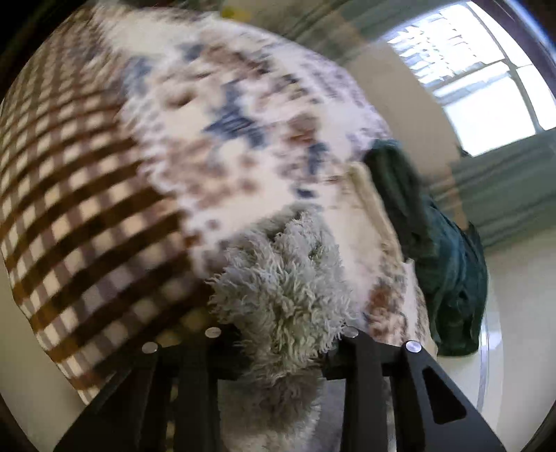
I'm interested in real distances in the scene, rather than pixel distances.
Can you measure the spot at 189,113 to the spot at 177,70?
Answer:
0.089 m.
Can you measure the spot at 361,287 to the spot at 203,220?
Answer:
0.292 m.
Can you measure the spot at 186,221 to the spot at 237,122?
Answer:
0.155 m.
So is the spot at 177,70 further from the camera than 0.1 m, would you say?
Answer:
Yes.
what depth is the spot at 361,287 at
Answer:
0.344 m.
Range to the spot at 189,113?
Answer:
0.192 m.
